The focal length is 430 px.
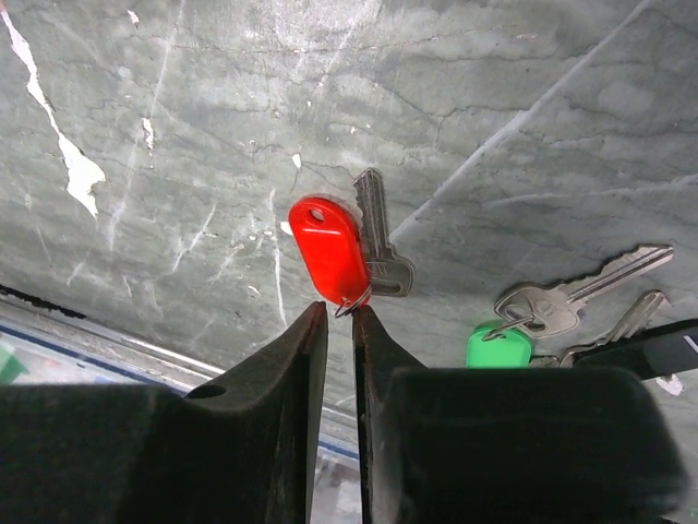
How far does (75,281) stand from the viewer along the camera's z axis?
0.734ft

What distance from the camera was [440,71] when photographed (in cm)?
9.4

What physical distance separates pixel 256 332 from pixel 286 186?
10.0 centimetres

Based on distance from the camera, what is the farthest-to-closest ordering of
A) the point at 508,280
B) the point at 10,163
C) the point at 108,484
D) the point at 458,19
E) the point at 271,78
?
1. the point at 10,163
2. the point at 508,280
3. the point at 271,78
4. the point at 458,19
5. the point at 108,484

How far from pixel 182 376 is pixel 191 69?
0.23m

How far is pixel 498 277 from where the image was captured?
5.32 inches

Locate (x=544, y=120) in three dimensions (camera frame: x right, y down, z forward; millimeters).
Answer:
(42, -31, 95)

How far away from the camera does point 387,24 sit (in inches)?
3.52

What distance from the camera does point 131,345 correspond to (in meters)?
0.27

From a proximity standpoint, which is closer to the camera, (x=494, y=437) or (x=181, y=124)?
(x=494, y=437)

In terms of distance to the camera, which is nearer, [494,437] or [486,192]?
[494,437]

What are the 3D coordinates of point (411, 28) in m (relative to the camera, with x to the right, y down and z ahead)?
(0.011, -0.048, 0.089)

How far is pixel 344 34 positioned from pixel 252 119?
0.120ft

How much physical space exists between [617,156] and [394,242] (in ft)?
0.21

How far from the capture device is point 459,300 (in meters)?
0.15

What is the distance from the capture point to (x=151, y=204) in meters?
0.16

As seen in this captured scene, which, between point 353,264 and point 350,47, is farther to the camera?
point 353,264

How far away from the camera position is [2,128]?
0.15 metres

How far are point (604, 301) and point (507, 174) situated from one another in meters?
0.06

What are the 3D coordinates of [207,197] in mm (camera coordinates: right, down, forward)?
(-51, -21, 145)

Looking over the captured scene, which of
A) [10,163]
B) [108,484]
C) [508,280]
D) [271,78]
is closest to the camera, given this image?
[108,484]

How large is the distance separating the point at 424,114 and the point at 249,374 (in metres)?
0.07

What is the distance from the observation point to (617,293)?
126 mm
